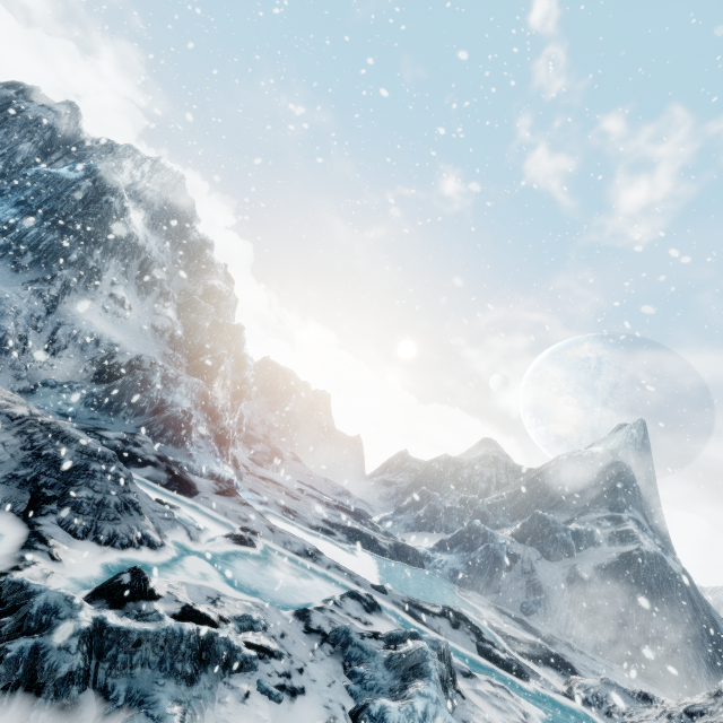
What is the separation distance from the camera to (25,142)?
113 feet

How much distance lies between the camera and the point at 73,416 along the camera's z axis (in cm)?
1930

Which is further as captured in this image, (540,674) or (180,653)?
(540,674)

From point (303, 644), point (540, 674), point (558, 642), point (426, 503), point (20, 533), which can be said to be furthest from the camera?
point (426, 503)

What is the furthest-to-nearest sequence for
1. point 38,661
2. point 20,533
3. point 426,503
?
point 426,503 > point 20,533 > point 38,661

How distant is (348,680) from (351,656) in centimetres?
60

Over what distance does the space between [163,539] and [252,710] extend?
5994 mm

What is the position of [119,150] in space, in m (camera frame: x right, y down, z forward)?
(-28.36, -24.66, 42.31)

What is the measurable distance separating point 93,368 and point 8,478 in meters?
17.1

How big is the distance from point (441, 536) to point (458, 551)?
1078cm

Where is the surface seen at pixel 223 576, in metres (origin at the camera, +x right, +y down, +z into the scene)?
(-3.82, 5.93, 9.97)

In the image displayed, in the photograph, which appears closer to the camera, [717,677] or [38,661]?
[38,661]

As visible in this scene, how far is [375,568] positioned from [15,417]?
65.1 feet

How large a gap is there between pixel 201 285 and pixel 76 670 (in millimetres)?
46568

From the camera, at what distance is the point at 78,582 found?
6684 millimetres

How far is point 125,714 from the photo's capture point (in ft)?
14.3

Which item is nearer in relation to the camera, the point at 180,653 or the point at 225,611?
the point at 180,653

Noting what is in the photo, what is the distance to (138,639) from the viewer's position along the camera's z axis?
5.11 m

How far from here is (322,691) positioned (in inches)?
261

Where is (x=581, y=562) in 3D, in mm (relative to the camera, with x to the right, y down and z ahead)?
(22109, 20177, 36375)

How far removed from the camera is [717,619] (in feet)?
120

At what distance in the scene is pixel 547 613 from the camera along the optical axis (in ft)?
101

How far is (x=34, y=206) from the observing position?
2752 centimetres
